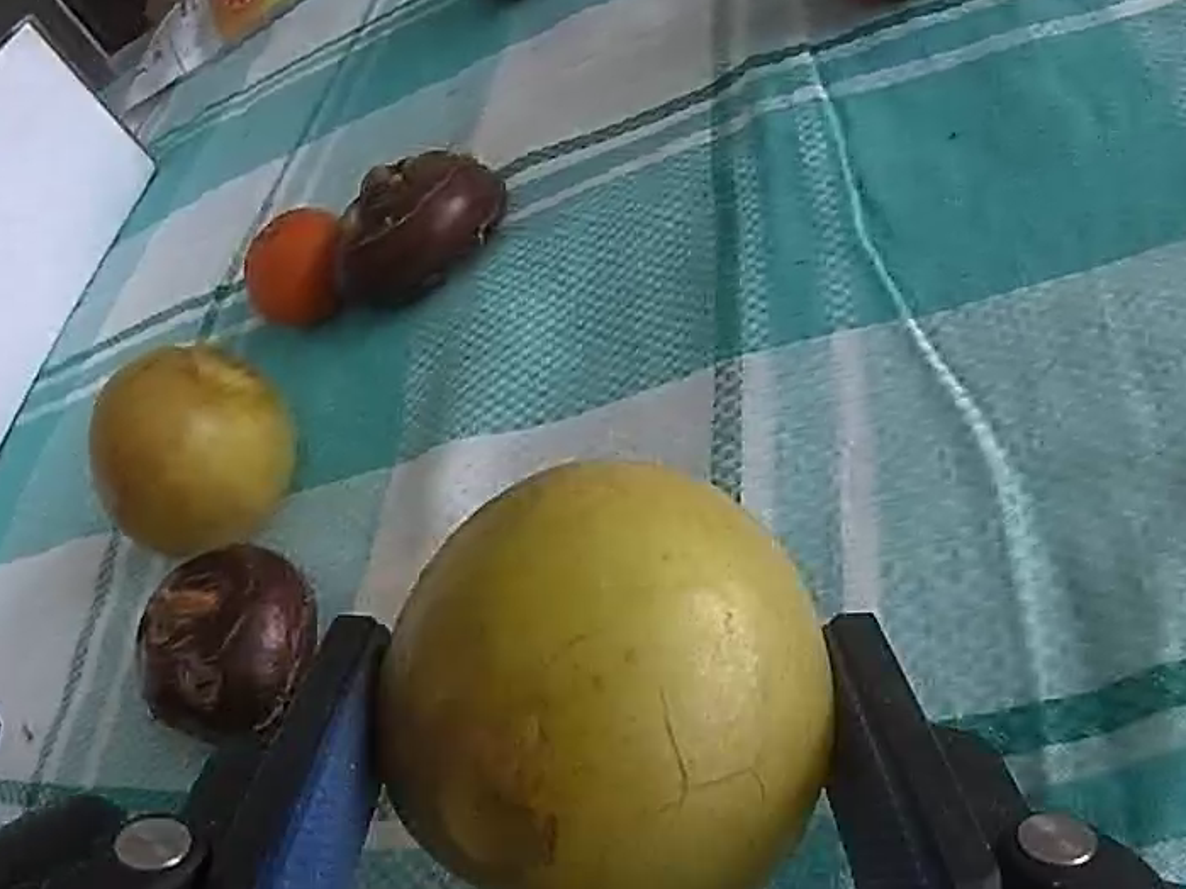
If you removed whichever of the brown oval fruit at column 426, row 212 or the yellow fruit at column 604, row 710 is further left in the image, which would remain?

the yellow fruit

If you nudge a selection box from the brown oval fruit at column 426, row 212 to the yellow fruit at column 604, row 710 on this image using arrow keys, do you press left or right?

right

Would the yellow fruit at column 604, row 710 need a longer hook than the brown oval fruit at column 426, row 212 to pull it in to the camera?

no

Should the photographer's focus distance for the brown oval fruit at column 426, row 212 be set farther or nearer compared with that for the yellow fruit at column 604, row 710?

farther

